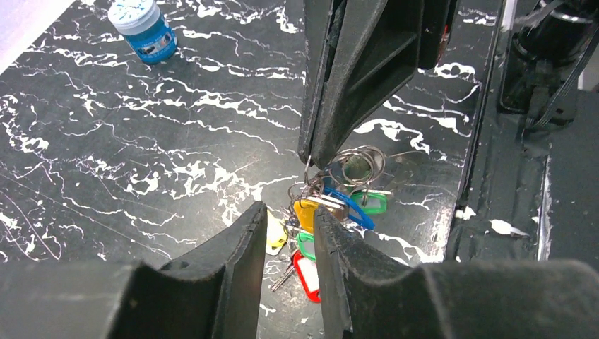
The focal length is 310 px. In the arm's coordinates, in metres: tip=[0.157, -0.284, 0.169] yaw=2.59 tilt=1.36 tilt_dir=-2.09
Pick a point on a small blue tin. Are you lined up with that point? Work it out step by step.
Small blue tin: pixel (135, 17)
Spot straight below the gripper: (314, 268)
Error right in the image ≈ -0.217 m
Error up in the image ≈ 0.308 m
Image right, in the arm's axes = (cos(yaw), sin(yaw)) = (cos(2.59), sin(2.59)) = (-0.852, 0.524)
Image up, in the arm's axes = (-sin(yaw), cos(yaw)) = (-0.524, -0.852)
Move = error right × image right + error up × image up = -0.217 × (-0.852, 0.524) + 0.308 × (-0.524, -0.852) = (0.023, -0.376) m
Target = tip + move = (0.157, -0.284) + (0.023, -0.376) = (0.180, -0.660) m
Distance to move = √(0.023² + (-0.376)²) = 0.377 m
Lined up (within 0.02 m)? 0.377 ≥ 0.02, so no
